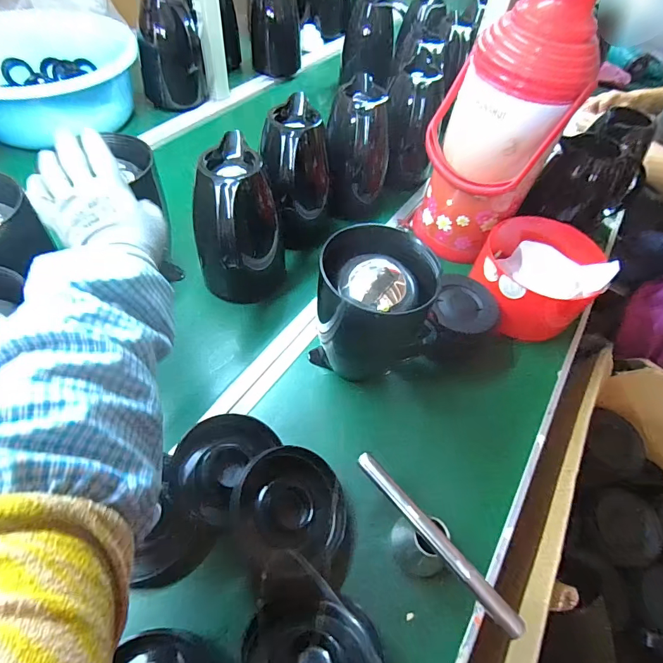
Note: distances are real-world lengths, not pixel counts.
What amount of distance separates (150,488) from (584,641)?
2.158 ft

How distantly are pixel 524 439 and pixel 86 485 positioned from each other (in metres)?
0.495

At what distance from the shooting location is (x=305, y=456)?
0.450 m

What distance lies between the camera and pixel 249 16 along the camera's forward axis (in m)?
1.022

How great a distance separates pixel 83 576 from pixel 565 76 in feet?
2.180

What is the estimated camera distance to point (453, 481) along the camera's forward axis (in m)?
0.498

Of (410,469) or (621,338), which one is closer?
(410,469)

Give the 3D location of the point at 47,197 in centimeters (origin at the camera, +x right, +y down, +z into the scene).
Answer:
(-27.2, -12.8, 38.4)

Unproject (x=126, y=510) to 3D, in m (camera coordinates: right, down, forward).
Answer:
(-0.114, 0.100, 0.224)

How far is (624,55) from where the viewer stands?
122.9cm

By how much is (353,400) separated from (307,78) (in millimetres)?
962

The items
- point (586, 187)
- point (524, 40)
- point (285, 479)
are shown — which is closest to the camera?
point (285, 479)

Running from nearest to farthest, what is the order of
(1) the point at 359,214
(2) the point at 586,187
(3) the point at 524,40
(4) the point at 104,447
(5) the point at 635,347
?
(4) the point at 104,447 → (3) the point at 524,40 → (2) the point at 586,187 → (1) the point at 359,214 → (5) the point at 635,347

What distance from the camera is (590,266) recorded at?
58.0 centimetres

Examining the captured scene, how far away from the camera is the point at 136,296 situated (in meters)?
0.321

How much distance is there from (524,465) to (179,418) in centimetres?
43.4

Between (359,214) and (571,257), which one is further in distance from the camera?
(359,214)

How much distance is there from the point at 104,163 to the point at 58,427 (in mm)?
294

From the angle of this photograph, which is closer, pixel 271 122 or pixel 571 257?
pixel 271 122

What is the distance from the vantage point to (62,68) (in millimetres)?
915

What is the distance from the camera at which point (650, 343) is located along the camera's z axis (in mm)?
1005

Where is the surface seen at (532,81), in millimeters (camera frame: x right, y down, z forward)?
(251, -312, 501)

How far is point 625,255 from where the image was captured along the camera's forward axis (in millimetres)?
1017
